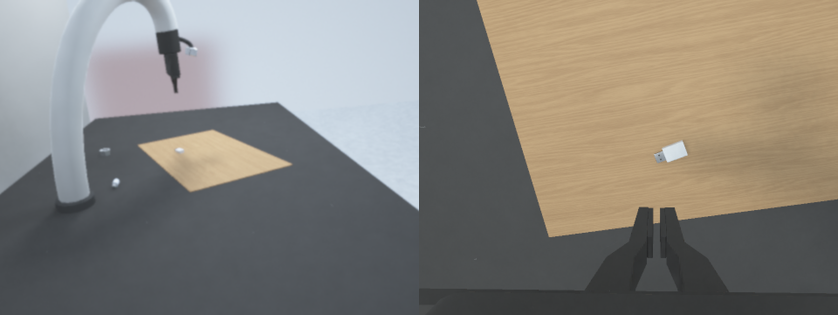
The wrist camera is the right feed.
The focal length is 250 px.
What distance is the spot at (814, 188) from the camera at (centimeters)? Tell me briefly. Around 29.0 cm.
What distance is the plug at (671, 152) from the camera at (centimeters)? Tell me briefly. Around 29.3 cm.
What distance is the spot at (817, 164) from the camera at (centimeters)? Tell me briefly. Around 28.2 cm.
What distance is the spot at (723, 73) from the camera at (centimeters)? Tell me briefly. Around 27.2 cm.
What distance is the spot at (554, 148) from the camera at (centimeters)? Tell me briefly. Around 32.2 cm.
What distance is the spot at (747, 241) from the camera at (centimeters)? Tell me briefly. Around 32.2 cm.
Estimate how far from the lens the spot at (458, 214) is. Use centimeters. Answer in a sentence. It's about 36.9 cm away.
